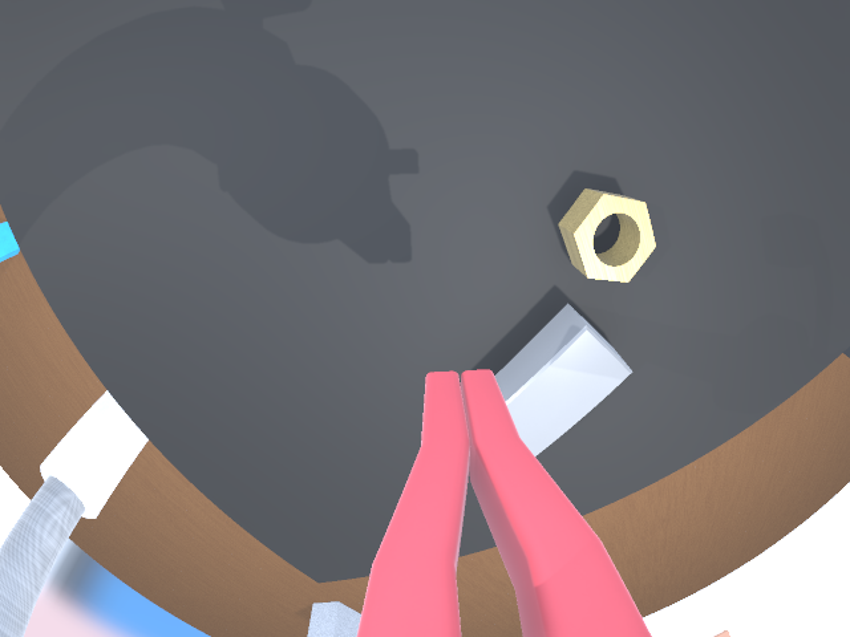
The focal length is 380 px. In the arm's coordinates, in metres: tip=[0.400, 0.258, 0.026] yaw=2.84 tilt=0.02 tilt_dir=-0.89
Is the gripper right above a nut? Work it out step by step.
Nut: pixel (626, 244)
Going straight down, the gripper lands at: (445, 300)
Offset right in the picture ≈ 0.088 m
Offset up in the picture ≈ 0.030 m
Picture right, in the arm's axes = (cos(yaw), sin(yaw)) = (cos(2.84), sin(2.84)) = (-0.955, 0.297)
Picture up, in the arm's axes = (-sin(yaw), cos(yaw)) = (-0.297, -0.955)
Move = offset right × picture right + offset up × picture up = 0.088 × (-0.955, 0.297) + 0.030 × (-0.297, -0.955) = (-0.093, -0.003) m
Target = tip + move = (0.400, 0.258) + (-0.093, -0.003) = (0.307, 0.255) m
Length of the move = √((-0.093)² + (-0.003)²) = 0.093 m
Lined up (within 0.02 m)? 0.093 ≥ 0.02, so no
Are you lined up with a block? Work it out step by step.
Block: pixel (559, 378)
Going straight down, the gripper lands at: (445, 300)
Offset right in the picture ≈ 0.054 m
Offset up in the picture ≈ -0.031 m
Picture right, in the arm's axes = (cos(yaw), sin(yaw)) = (cos(2.84), sin(2.84)) = (-0.955, 0.297)
Picture up, in the arm's axes = (-sin(yaw), cos(yaw)) = (-0.297, -0.955)
Move = offset right × picture right + offset up × picture up = 0.054 × (-0.955, 0.297) + (-0.031) × (-0.297, -0.955) = (-0.042, 0.046) m
Target = tip + move = (0.400, 0.258) + (-0.042, 0.046) = (0.358, 0.304) m
Length of the move = √((-0.042)² + 0.046²) = 0.062 m
Lined up (within 0.02 m)? 0.062 ≥ 0.02, so no
